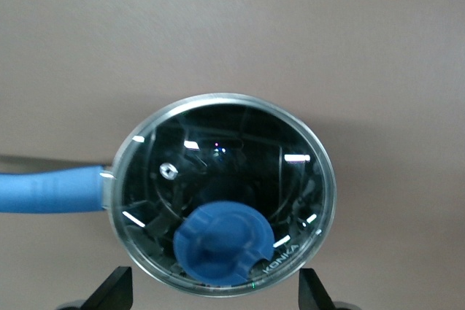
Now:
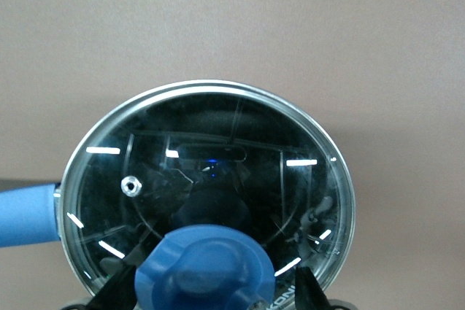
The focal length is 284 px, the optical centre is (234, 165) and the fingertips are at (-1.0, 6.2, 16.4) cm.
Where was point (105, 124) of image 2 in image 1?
[149, 122]
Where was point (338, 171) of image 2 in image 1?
[325, 168]
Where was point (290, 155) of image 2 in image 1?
[288, 150]
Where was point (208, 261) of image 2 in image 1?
[226, 228]
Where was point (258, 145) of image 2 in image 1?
[262, 140]
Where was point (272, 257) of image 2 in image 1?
[273, 229]
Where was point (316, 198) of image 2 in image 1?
[306, 187]
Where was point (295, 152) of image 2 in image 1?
[292, 148]
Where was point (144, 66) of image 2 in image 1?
[171, 70]
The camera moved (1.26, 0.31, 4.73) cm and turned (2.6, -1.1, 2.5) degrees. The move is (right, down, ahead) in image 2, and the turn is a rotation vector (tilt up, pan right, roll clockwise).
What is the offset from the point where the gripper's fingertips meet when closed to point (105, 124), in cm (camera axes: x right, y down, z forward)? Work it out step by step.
Same point in image 1: (149, 122)
Lens distortion: small
Corrected for the turn = (149, 122) rotated by (-2.6, 1.1, -2.5) degrees = (154, 139)
Shift in x = 154 − 105 = 49 px
Pixels from centre = 154 − 234 = -80 px
Depth = (focal length × move right − pixels from centre × move ahead) ÷ shift = (284 × 1.26 − (-80) × 4.73) ÷ 49 = (357.84 − (-378.4)) ÷ 49 = 736.24 ÷ 49 = 15.0 cm
Right of the camera = (x − centre x) × depth ÷ focal length = (105 − 234) × 15.0 ÷ 284 = -6.8 cm
Down from the camera = (y − centre y) × depth ÷ focal length = (124 − 165) × 15.0 ÷ 284 = -2.2 cm
From the fingertips = (right, down, depth) − fingertips = (-6.8, -2.2, 15.0) − (-1.0, 6.2, 16.4) = (-5.8, -8.4, -1.4) cm
Between the fingers? no
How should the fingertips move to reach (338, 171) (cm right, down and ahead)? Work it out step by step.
Same point in image 1: (325, 168)
Lens distortion: small
Corrected for the turn = (325, 168) rotated by (-2.6, 1.1, -2.5) degrees = (331, 177)
Shift in x = 331 − 338 = -7 px, too small to triangulate
Depth ≈ 16.3 cm
Right of the camera = (x − centre x) × depth ÷ focal length = (338 − 234) × 16.3 ÷ 284 = 6.0 cm
Down from the camera = (y − centre y) × depth ÷ focal length = (171 − 165) × 16.3 ÷ 284 = 0.3 cm
From the fingertips = (right, down, depth) − fingertips = (6.0, 0.3, 16.3) − (-1.0, 6.2, 16.4) = (7.0, -5.9, -0.1) cm
Between the fingers? no
